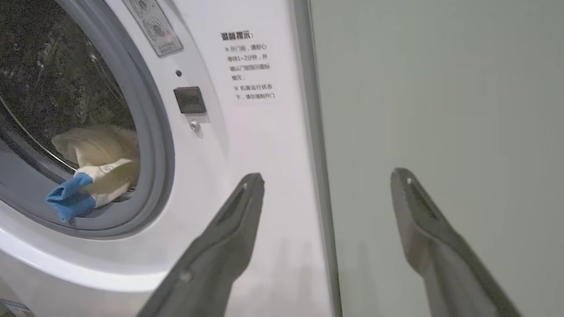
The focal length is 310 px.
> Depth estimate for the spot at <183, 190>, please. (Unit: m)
The camera is separated from the spot at <183, 190> by 0.331 m.
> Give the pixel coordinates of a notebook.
I can't see the notebook here.
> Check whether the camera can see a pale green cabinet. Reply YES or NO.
YES
